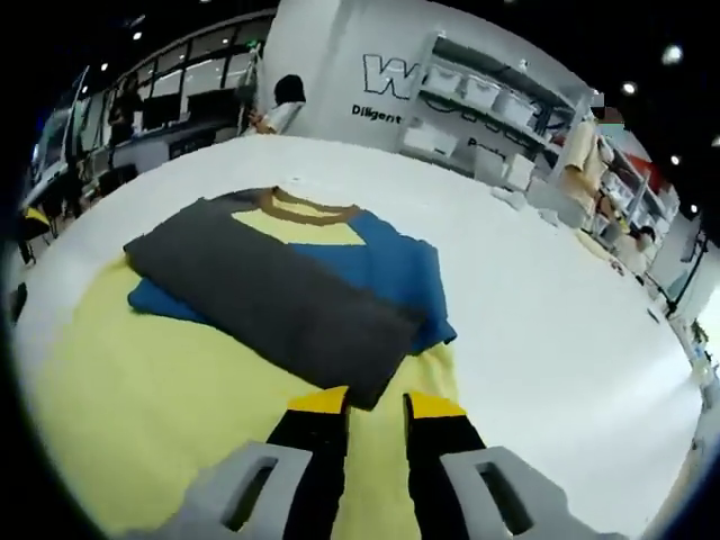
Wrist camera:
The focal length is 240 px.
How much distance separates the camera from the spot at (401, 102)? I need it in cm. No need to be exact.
Depth: 194 cm.

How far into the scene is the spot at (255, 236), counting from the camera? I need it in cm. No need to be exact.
It's 22 cm away.

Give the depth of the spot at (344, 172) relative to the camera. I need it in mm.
The spot at (344, 172) sits about 481 mm away.

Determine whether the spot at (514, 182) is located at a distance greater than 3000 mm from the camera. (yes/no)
no

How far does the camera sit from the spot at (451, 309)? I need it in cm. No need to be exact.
About 21 cm.

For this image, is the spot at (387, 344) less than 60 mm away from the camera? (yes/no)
no

